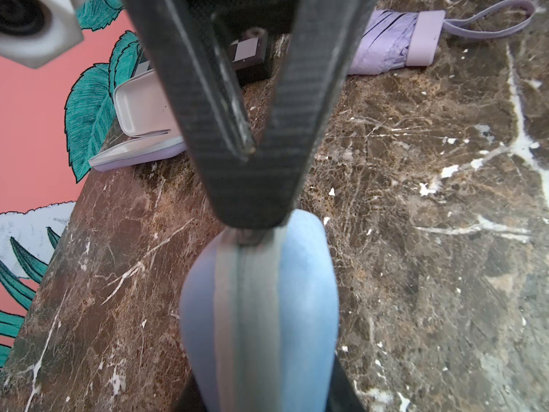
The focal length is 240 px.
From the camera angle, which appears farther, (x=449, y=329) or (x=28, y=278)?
(x=28, y=278)

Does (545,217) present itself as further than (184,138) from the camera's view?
Yes

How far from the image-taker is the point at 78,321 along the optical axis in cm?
33.3

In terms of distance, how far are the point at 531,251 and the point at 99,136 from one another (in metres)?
0.655

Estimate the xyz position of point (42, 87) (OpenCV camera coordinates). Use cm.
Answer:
(-41.1, -19.6, 40.5)

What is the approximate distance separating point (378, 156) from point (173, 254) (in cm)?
26.1

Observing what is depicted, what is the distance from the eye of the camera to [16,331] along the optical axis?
0.403 m

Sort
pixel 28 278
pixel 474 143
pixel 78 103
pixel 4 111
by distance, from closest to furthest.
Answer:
pixel 474 143, pixel 4 111, pixel 28 278, pixel 78 103

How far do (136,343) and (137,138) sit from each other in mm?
299

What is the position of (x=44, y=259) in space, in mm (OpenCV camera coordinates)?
(-423, 92, 430)

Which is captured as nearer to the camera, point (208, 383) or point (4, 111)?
point (208, 383)

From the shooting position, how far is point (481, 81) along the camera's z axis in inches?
9.28

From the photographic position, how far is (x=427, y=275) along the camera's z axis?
205mm

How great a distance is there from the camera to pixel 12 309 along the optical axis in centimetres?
39.5

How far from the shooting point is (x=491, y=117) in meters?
0.224

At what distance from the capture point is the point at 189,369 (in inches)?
3.11

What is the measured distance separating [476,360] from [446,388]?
2.7cm

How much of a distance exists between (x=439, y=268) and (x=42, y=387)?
494 mm

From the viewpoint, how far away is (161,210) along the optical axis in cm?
34.1

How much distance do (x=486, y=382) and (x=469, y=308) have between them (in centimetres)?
4.3

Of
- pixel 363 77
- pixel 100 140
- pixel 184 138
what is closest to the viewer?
pixel 184 138

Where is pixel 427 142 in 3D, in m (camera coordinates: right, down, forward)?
(0.142, -0.056, 0.237)

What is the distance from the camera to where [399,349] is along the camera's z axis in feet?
0.644
